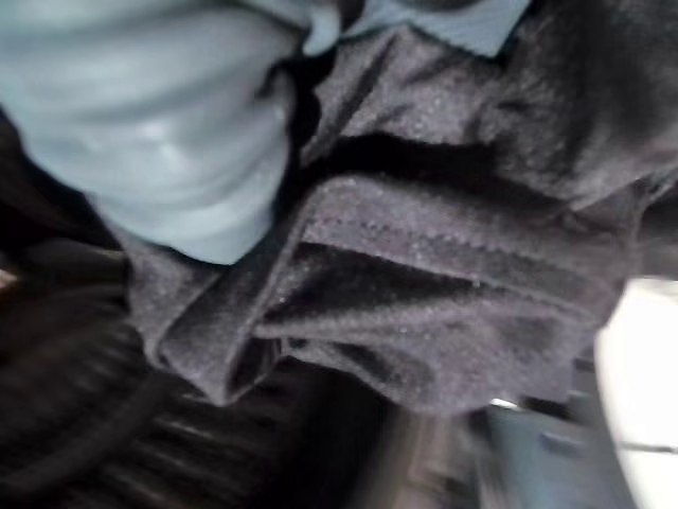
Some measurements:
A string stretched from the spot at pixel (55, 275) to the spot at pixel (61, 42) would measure 14.2 cm.
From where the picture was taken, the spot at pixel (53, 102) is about 5.0 cm away.
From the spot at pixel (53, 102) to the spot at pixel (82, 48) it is 1.3 cm.
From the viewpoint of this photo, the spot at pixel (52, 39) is 4.2 cm away.
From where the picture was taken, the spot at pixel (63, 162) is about 6.1 cm away.
